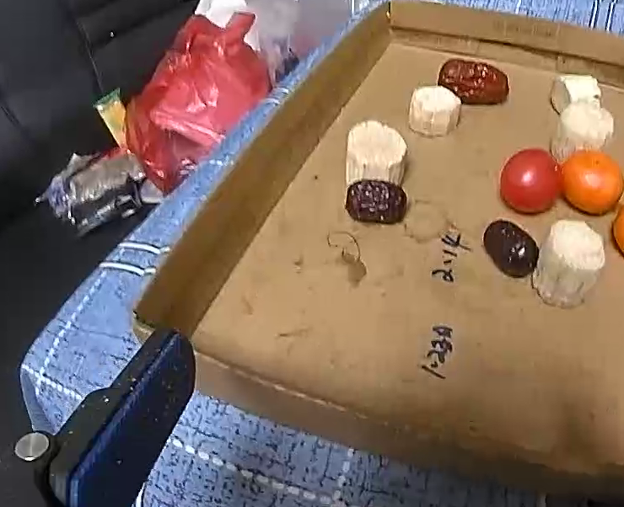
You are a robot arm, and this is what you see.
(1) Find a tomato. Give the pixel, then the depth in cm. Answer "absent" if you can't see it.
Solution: (529, 180), 22.0 cm
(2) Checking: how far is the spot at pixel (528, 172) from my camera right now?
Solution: 22.0 cm
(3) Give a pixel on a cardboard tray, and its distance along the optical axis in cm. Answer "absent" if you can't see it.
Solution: (266, 153), 24.2 cm
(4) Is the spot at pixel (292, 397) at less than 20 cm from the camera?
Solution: Yes
